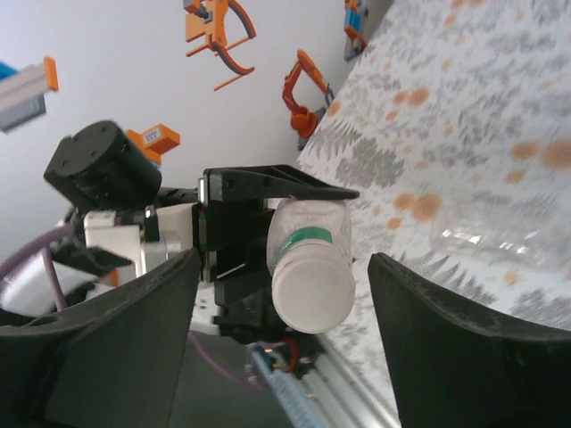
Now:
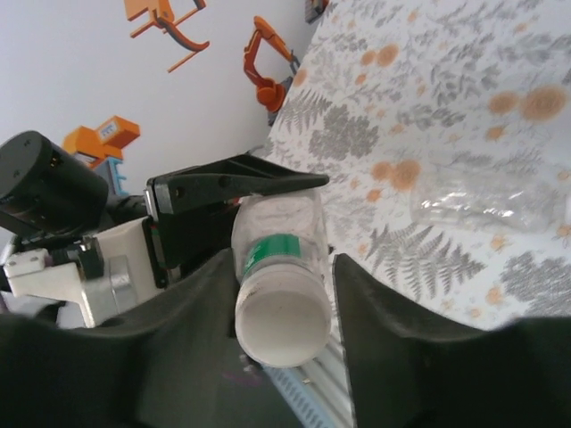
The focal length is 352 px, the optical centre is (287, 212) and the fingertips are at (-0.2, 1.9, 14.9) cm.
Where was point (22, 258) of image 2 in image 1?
[98, 214]
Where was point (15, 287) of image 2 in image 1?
[89, 238]
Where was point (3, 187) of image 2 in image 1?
[80, 163]
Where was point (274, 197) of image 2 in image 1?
[310, 200]
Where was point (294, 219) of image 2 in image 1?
[327, 218]
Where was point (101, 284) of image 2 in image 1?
[157, 247]
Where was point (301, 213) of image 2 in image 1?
[333, 214]
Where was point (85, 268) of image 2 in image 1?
[146, 232]
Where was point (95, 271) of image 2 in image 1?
[153, 235]
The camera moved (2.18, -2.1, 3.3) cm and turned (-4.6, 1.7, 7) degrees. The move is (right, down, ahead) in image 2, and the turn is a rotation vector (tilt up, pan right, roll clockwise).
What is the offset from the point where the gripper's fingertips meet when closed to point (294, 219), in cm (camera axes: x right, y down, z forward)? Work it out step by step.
Same point in image 1: (327, 218)
Lens distortion: small
With the camera's turn undone = (327, 218) rotated by (4.6, -1.7, -7) degrees = (315, 186)
Parallax in y = 186 - 219 = -33 px
Pixels from centre = 186 - 212 = -26 px
Depth = (focal length × move down - pixels from centre × move ahead) / parallax = (352 × (-2.1) - (-26) × 3.3) / (-33) = (-739.2 - (-85.8)) / (-33) = -653.4 / (-33) = 19.8 cm
Right of the camera = (x - centre x) × depth / focal length = (294 - 287) × 19.8 / 352 = 0.4 cm
Down from the camera = (y - centre y) × depth / focal length = (219 - 212) × 19.8 / 352 = 0.4 cm
From the fingertips = (right, down, depth) - fingertips = (0.4, 0.4, 19.8) - (-0.2, 1.9, 14.9) = (0.6, -1.5, 4.9) cm
Would closing now pinch that exact spot? no
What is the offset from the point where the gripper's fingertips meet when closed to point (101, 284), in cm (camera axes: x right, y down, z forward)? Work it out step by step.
Same point in image 1: (157, 247)
Lens distortion: small
With the camera's turn undone = (157, 247) rotated by (4.6, -1.7, -7) degrees = (149, 235)
Parallax in y = 235 - 284 = -49 px
Pixels from centre = 235 - 212 = 23 px
Depth = (focal length × move down - pixels from centre × move ahead) / parallax = (352 × (-2.1) - 23 × 3.3) / (-49) = (-739.2 - 75.9) / (-49) = -815.1 / (-49) = 16.6 cm
Right of the camera = (x - centre x) × depth / focal length = (101 - 287) × 16.6 / 352 = -8.8 cm
Down from the camera = (y - centre y) × depth / focal length = (284 - 212) × 16.6 / 352 = 3.4 cm
From the fingertips = (right, down, depth) - fingertips = (-8.8, 3.4, 16.6) - (-0.2, 1.9, 14.9) = (-8.6, 1.5, 1.7) cm
Would closing now pinch that exact spot? no
